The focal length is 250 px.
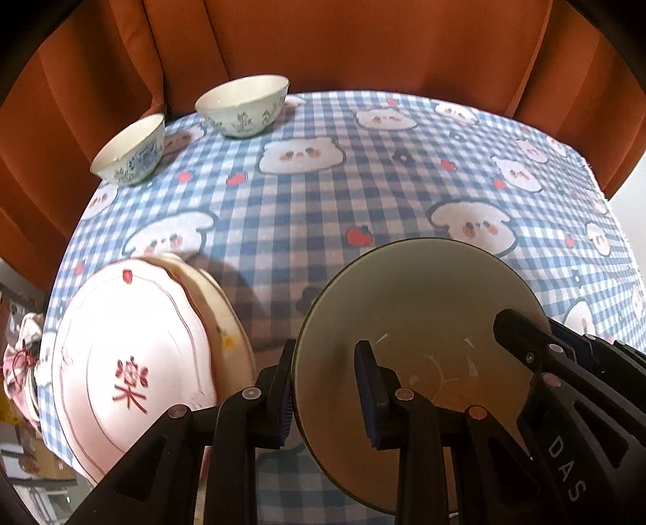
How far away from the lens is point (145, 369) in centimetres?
13.2

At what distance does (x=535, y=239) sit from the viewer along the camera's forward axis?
8.55 inches

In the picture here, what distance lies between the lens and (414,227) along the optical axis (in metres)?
0.217

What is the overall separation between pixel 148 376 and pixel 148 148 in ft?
0.840

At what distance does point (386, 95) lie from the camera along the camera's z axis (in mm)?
345

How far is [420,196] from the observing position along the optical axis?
235 millimetres

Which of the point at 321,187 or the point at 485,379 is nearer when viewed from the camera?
the point at 485,379

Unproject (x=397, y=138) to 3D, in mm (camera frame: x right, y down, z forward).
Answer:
(97, -194, 285)

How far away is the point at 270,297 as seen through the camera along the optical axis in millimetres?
187

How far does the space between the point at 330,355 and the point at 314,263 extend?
101 mm

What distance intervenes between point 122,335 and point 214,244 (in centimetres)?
11.5

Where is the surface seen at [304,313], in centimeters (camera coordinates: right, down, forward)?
(-1.6, 2.3, 18.2)

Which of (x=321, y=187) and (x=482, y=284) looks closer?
(x=482, y=284)

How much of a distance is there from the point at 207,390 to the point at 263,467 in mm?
77

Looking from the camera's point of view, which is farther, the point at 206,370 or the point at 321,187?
the point at 321,187

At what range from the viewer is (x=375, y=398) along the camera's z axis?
0.073 meters

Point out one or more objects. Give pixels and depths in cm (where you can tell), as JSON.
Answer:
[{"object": "beige plate", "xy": [218, 307], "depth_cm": 13.9}, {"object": "orange curtain", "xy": [363, 40]}, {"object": "red flower", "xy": [133, 364], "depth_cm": 13.3}, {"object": "large cream bowl", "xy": [424, 323], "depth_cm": 13.0}]

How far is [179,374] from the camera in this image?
127 mm
